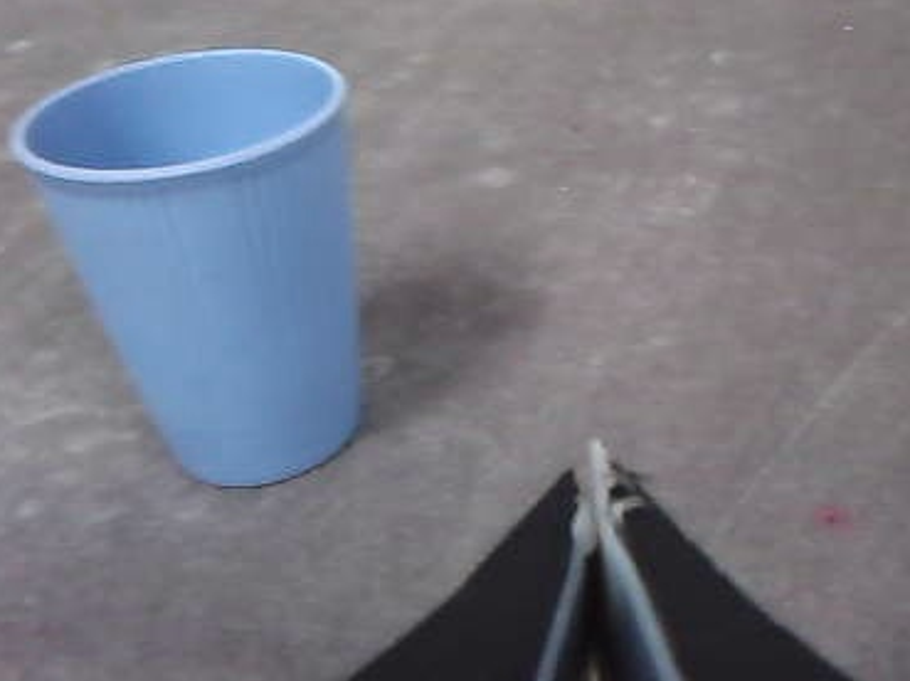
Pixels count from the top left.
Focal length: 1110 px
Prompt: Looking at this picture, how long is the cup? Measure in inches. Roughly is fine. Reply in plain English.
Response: The span of the cup along its longest direction is 5 inches.

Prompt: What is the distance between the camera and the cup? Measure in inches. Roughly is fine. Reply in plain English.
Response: The distance between the camera and the cup comes out to 10 inches.

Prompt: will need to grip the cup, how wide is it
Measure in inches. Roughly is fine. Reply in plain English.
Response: To fit around the cup, the fingers should spread 3 inches.

